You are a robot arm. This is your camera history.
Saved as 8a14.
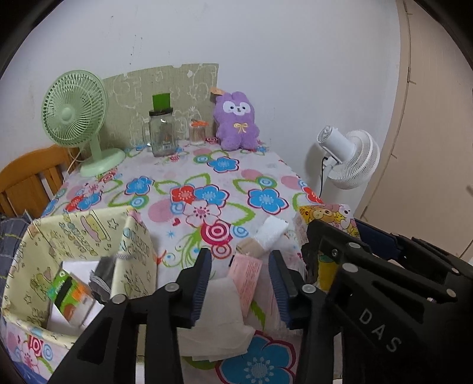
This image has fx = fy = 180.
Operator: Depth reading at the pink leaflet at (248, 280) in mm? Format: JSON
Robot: {"estimate_mm": 214}
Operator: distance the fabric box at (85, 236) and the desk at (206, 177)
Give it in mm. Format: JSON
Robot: {"estimate_mm": 293}
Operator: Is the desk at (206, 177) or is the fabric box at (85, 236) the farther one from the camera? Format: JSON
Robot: {"estimate": "desk"}
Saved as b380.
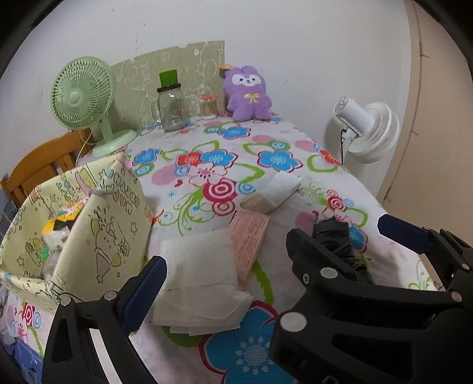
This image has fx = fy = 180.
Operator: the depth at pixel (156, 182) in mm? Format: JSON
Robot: {"estimate_mm": 288}
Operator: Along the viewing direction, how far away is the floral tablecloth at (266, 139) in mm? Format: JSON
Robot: {"estimate_mm": 392}
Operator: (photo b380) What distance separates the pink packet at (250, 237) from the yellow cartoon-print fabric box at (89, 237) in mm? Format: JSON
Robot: {"estimate_mm": 147}
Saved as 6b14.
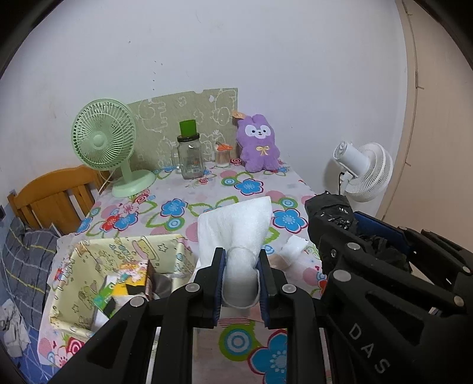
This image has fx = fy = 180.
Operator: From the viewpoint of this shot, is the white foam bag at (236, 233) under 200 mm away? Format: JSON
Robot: {"estimate": true}
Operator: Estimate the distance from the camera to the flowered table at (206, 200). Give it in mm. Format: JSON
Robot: {"estimate_mm": 479}
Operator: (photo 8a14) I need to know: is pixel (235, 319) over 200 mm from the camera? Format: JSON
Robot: {"estimate": false}
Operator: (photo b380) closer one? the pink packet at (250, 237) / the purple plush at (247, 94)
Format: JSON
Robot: {"estimate": "pink packet"}
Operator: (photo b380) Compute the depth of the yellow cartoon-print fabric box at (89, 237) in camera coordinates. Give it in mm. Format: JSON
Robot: {"estimate_mm": 92}
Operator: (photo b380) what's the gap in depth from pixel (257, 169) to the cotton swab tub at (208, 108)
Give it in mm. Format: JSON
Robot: {"estimate_mm": 221}
